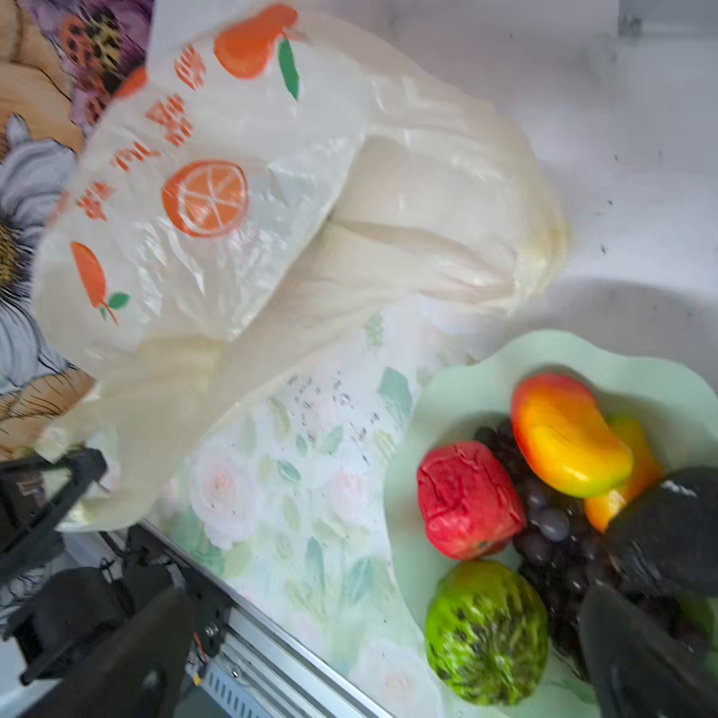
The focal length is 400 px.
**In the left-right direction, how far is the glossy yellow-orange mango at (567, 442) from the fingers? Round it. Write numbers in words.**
Ten centimetres to the right

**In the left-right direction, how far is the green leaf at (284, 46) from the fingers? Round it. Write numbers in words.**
Five centimetres to the left

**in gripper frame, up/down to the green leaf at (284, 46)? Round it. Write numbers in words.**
Fourteen centimetres up

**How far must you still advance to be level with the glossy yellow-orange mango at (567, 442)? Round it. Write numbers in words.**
Twelve centimetres

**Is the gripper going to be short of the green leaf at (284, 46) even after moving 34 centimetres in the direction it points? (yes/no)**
No

